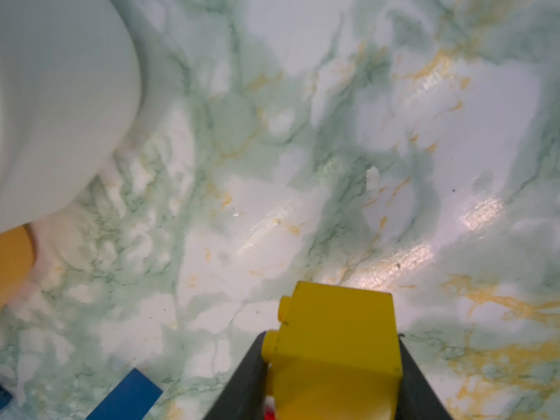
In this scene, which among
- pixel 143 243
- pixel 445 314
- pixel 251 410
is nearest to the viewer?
pixel 251 410

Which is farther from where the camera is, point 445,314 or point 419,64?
point 445,314

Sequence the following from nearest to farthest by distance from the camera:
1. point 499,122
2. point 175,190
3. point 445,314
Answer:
point 499,122 < point 445,314 < point 175,190

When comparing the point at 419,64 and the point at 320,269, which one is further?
the point at 320,269

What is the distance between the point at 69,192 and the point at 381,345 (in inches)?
7.14

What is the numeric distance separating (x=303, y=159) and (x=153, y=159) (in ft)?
0.303

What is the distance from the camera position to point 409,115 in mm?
102

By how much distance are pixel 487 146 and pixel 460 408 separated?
14.7cm

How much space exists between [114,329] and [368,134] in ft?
0.800

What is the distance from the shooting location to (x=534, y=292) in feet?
0.336

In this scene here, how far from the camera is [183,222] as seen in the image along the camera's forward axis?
0.551ft

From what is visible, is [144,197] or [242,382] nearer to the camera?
[242,382]

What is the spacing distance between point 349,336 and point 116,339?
0.227m

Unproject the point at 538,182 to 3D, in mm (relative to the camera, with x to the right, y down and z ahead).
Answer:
(111, -11, 90)

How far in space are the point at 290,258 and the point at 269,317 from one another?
4.6 centimetres

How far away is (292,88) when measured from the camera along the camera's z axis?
11.8cm

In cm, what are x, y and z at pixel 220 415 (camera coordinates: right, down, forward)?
(-1.2, 4.3, 6.0)

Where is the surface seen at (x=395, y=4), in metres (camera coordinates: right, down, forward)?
(0.047, -0.078, 0.092)

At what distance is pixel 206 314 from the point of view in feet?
0.615

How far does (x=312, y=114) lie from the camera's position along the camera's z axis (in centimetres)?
11.8

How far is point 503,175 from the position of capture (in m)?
0.094

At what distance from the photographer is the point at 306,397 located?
8.0cm

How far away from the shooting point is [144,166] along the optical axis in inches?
6.48
